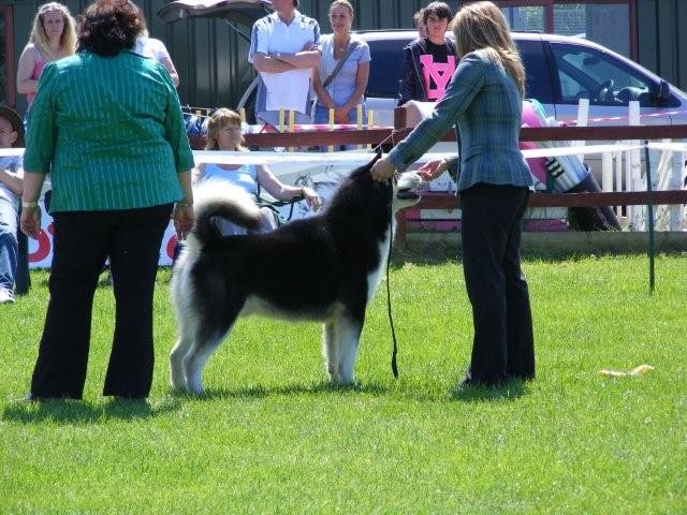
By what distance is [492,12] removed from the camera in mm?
13687

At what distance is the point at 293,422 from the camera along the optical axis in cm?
1223

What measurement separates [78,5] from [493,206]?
23525mm

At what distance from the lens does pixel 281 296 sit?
46.4 feet

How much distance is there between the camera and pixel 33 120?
1284cm

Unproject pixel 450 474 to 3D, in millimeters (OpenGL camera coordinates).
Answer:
(410, -835, -10211)

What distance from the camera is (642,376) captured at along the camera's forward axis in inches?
561

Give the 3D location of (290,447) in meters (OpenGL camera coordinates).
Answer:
(-0.22, -0.80, -11.22)

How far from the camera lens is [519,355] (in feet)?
47.3

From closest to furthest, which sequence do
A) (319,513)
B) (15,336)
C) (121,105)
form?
(319,513)
(121,105)
(15,336)

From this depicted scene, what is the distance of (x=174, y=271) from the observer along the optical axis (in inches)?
555

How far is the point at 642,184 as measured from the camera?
2677 centimetres

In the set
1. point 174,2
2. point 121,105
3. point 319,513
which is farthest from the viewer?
point 174,2

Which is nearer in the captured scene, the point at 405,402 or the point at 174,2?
the point at 405,402

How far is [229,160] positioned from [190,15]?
42.4ft

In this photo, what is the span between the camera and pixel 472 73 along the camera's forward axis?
13.3 m

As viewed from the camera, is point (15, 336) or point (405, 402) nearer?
point (405, 402)

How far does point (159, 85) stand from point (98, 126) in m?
0.42

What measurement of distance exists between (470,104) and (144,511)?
464 centimetres

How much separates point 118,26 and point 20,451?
98.2 inches

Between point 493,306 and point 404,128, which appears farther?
point 404,128

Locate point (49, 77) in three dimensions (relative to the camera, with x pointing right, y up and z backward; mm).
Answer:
(-1405, 860, -12719)

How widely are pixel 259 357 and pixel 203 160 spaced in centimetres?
313
